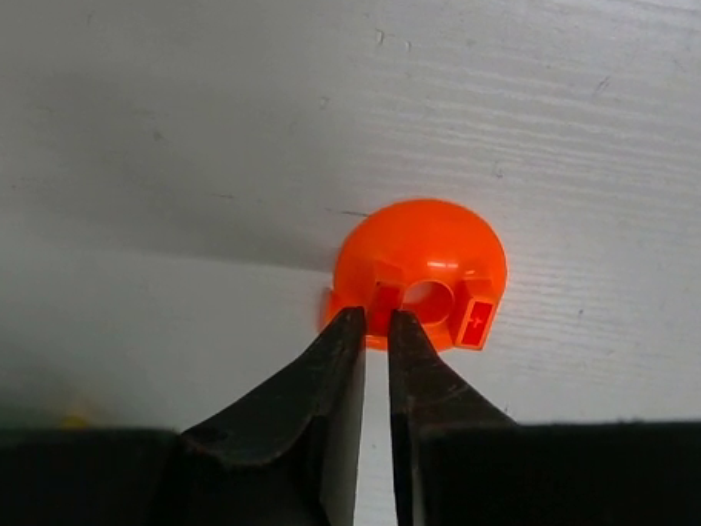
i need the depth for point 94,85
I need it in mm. 139 millimeters
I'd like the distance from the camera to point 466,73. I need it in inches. 5.5 inches
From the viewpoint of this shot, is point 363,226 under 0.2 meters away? yes
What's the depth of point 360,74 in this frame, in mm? 139 millimeters
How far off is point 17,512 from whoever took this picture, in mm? 33 millimeters
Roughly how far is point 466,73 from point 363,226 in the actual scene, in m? 0.046 meters
